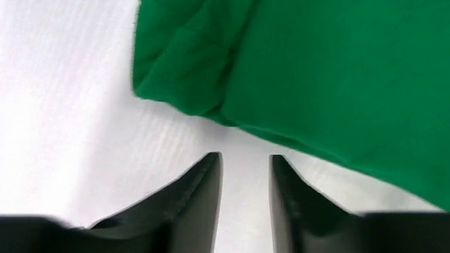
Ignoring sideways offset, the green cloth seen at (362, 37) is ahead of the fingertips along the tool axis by 7.4cm.
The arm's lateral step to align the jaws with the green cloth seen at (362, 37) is 6.3cm to the right.
